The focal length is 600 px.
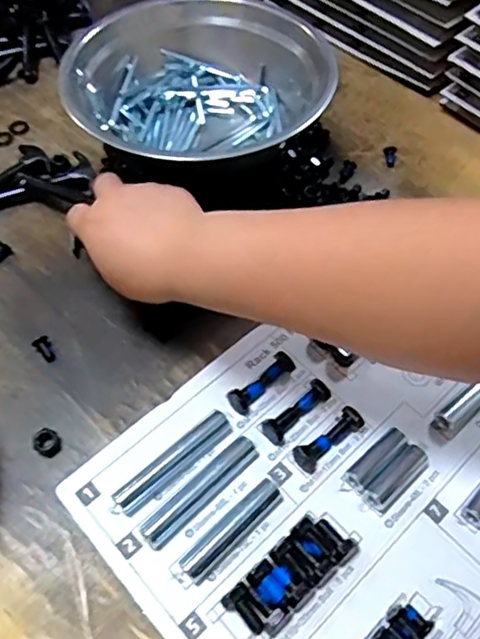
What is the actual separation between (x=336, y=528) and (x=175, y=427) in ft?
0.406

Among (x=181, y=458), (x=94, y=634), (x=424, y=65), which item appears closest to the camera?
(x=94, y=634)

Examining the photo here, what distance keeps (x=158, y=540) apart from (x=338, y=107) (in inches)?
17.63

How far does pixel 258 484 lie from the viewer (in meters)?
0.389

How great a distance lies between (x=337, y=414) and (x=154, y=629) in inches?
6.99

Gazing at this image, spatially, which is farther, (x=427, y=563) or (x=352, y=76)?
(x=352, y=76)

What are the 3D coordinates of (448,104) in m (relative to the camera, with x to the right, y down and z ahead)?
(0.212, -0.219, 0.605)

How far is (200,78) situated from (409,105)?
0.222 meters

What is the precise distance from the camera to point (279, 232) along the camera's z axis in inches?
13.09

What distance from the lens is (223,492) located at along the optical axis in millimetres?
388

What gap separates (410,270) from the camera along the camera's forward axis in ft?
0.973

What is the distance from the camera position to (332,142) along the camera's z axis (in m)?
0.575

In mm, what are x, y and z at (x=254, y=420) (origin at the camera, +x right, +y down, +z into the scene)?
(10, 69, 412)

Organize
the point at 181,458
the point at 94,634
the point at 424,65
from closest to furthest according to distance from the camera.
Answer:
1. the point at 94,634
2. the point at 181,458
3. the point at 424,65

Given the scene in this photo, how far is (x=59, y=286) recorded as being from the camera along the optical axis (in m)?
0.475

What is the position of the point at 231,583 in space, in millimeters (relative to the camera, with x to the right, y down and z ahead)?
(-5, 157, 358)

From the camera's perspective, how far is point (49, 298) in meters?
0.468

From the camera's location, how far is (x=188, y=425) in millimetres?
410

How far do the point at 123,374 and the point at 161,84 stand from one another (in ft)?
0.903

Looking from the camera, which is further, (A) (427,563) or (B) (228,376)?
(B) (228,376)

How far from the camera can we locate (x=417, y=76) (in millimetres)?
617

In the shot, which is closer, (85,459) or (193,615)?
(193,615)

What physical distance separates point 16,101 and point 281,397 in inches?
16.38
